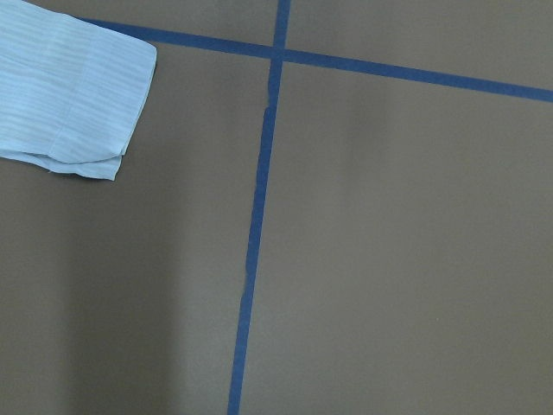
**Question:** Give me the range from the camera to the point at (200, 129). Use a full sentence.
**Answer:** In this image, the depth of the point at (200, 129) is roughly 32.7 centimetres.

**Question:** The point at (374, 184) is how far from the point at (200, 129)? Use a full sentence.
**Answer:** Taking depth into account, the point at (200, 129) and the point at (374, 184) are 15.4 centimetres apart.

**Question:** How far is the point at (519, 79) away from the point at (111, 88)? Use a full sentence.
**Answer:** Going straight from the point at (519, 79) to the point at (111, 88) covers 34.4 centimetres.

